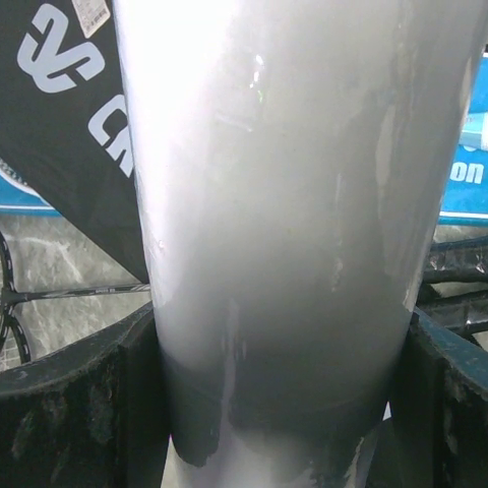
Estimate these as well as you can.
Question: Suppose a fan blew on the black cover at [32, 121] from the side that faces away from the centre of the picture. Which way would it get pushed, left or right? Return JSON.
Answer: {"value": "right"}

Question: Swinging the camera right or left: which one points it more away from the black cover at [32, 121]? Return JSON.
Answer: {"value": "right"}

